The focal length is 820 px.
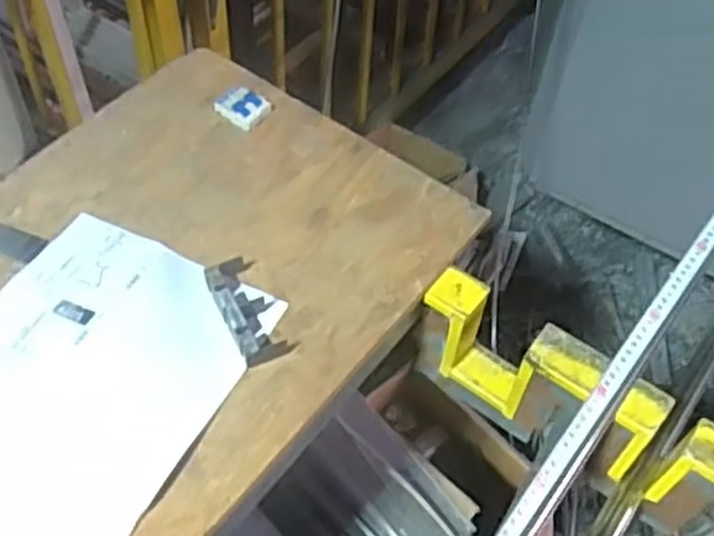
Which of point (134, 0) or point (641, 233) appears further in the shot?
point (641, 233)

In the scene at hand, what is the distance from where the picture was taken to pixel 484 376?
0.784 meters

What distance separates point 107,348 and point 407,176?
1.062ft

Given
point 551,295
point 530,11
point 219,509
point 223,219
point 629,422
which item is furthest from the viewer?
point 530,11

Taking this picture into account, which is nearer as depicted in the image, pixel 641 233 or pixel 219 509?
pixel 219 509

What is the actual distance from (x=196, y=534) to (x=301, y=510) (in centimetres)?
41.3

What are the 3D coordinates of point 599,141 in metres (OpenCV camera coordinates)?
(0.471, -0.245, 1.579)

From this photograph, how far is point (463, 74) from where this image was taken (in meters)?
2.298

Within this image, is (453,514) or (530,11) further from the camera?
(530,11)

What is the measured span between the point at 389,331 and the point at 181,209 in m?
0.223

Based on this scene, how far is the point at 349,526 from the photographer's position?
0.981 m

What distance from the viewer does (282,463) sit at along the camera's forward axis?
0.622m

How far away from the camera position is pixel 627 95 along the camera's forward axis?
1515mm

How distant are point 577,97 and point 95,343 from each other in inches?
45.74

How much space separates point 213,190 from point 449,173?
1040 millimetres

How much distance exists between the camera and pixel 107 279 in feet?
2.256

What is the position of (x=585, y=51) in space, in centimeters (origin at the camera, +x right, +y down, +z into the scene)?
(42.1, -39.8, 150.1)

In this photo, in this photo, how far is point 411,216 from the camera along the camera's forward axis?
0.757 meters

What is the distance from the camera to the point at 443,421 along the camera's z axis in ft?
4.685

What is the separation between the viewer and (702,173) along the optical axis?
151.0 centimetres

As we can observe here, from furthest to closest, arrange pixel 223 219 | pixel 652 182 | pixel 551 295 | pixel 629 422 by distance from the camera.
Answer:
1. pixel 551 295
2. pixel 652 182
3. pixel 223 219
4. pixel 629 422

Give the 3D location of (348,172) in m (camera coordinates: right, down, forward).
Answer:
(-0.008, -0.092, 0.792)

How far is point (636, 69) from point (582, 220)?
0.478 metres
